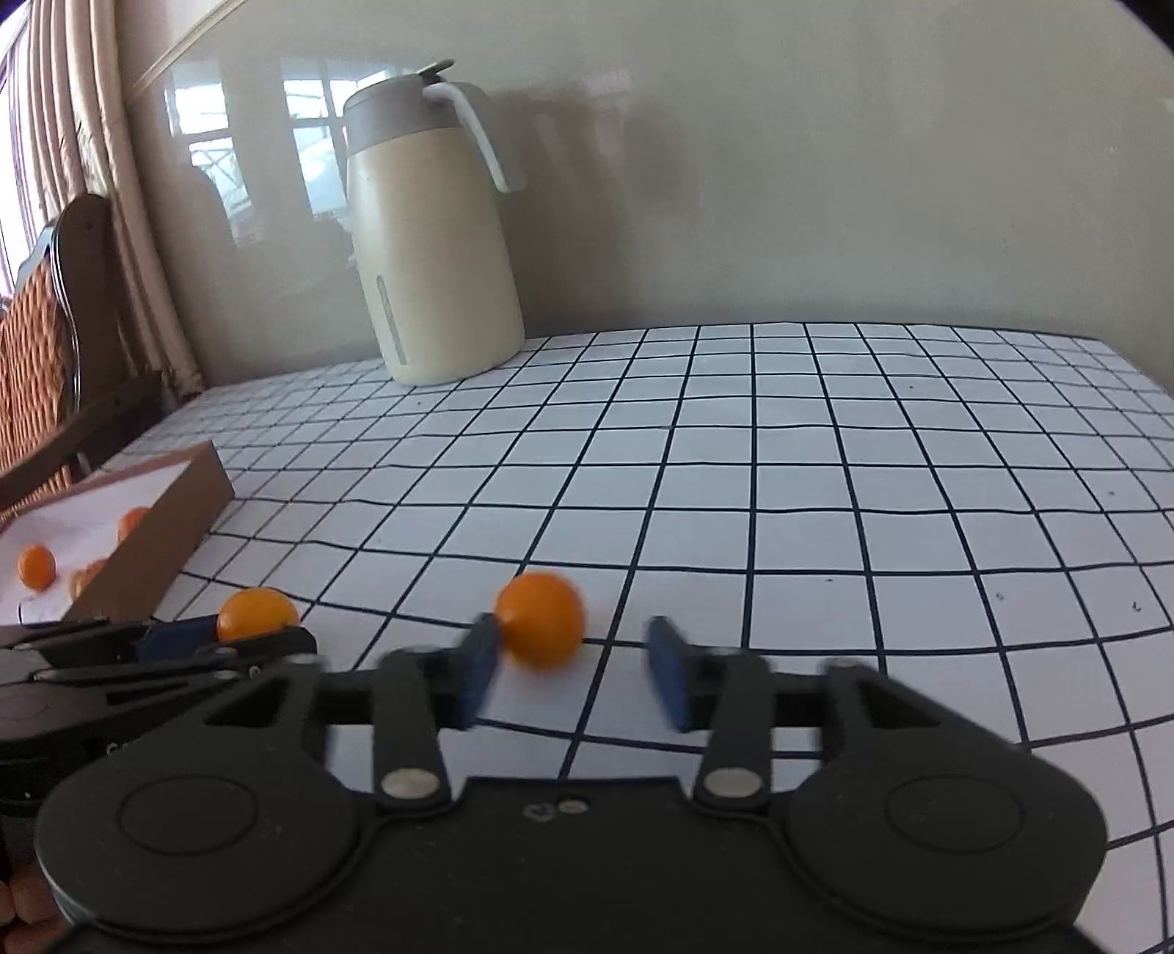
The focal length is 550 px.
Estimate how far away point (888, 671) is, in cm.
14.9
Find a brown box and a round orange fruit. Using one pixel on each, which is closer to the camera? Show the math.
Brown box: pixel (144, 564), depth ~ 24.3 cm
Round orange fruit: pixel (540, 614), depth ~ 14.2 cm
Depths: 14.2 < 24.3
Answer: round orange fruit
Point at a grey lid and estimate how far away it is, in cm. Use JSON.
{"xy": [385, 111], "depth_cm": 33.0}
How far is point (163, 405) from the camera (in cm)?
68.7
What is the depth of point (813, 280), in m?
0.43
